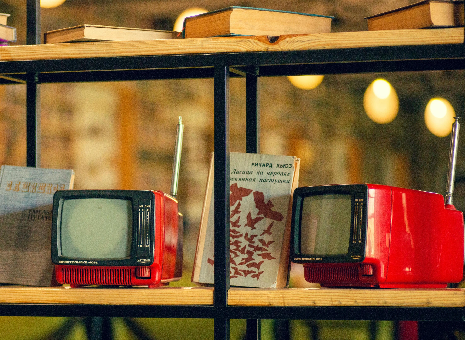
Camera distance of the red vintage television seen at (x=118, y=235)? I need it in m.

1.24

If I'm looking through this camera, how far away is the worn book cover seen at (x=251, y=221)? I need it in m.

1.31

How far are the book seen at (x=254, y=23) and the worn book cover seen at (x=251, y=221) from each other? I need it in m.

0.32

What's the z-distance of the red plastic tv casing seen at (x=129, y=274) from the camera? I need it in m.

1.24

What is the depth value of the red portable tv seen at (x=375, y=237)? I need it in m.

1.19

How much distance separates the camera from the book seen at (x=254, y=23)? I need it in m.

1.24

